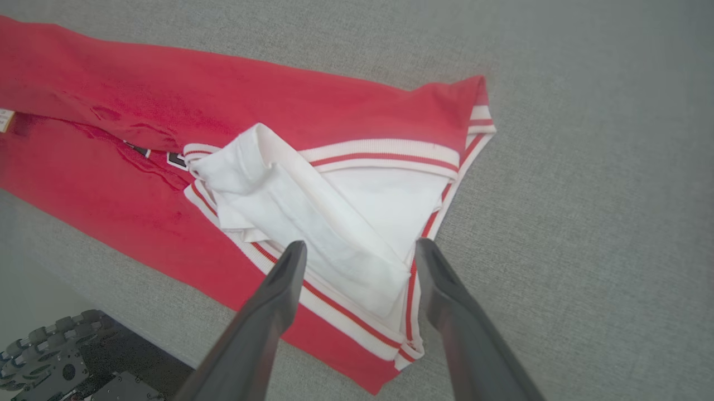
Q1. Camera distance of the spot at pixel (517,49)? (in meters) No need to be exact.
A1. 0.18 m

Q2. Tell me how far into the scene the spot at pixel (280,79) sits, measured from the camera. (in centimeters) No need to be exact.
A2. 18 cm

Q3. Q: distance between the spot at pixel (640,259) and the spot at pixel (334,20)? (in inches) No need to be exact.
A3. 10 in

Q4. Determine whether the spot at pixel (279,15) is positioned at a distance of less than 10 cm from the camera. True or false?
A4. false

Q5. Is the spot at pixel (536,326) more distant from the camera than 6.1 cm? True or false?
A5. true

